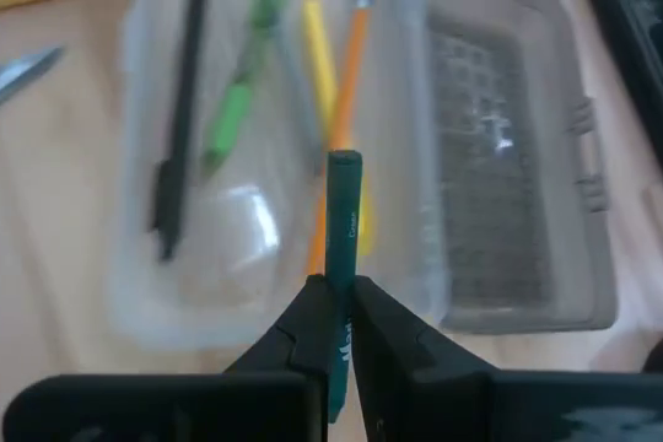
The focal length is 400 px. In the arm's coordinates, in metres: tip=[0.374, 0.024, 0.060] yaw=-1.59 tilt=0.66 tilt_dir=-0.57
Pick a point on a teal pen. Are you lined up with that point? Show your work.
Teal pen: pixel (343, 176)
Where the gripper would land, going straight down: (258, 294)
Offset right in the image ≈ -0.009 m (as if seen from straight overhead; perspective puts the point's pixel right of the landing spot)
Offset up in the image ≈ 0.025 m
Image right, in the arm's axes = (cos(yaw), sin(yaw)) = (cos(-1.59), sin(-1.59)) = (-0.019, -1.000)
Image up, in the arm's axes = (-sin(yaw), cos(yaw)) = (1.000, -0.019)
Move = offset right · image right + offset up · image up = -0.009 · (-0.019, -1.000) + 0.025 · (1.000, -0.019) = (0.025, 0.009) m
Target = tip + move = (0.374, 0.024) + (0.025, 0.009) = (0.399, 0.033) m
Length of the move = √(0.025² + 0.009²) = 0.027 m
Lined up (within 0.02 m)? 0.027 ≥ 0.02, so no
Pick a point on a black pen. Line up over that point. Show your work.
Black pen: pixel (171, 173)
Where the gripper would land, going straight down: (258, 294)
Offset right in the image ≈ -0.040 m
Offset up in the image ≈ 0.049 m
Image right, in the arm's axes = (cos(yaw), sin(yaw)) = (cos(-1.59), sin(-1.59)) = (-0.019, -1.000)
Image up, in the arm's axes = (-sin(yaw), cos(yaw)) = (1.000, -0.019)
Move = offset right · image right + offset up · image up = -0.040 · (-0.019, -1.000) + 0.049 · (1.000, -0.019) = (0.050, 0.039) m
Target = tip + move = (0.374, 0.024) + (0.050, 0.039) = (0.424, 0.063) m
Length of the move = √(0.050² + 0.039²) = 0.063 m
Lined up to begin with (within 0.02 m)? 0.063 ≥ 0.02, so no
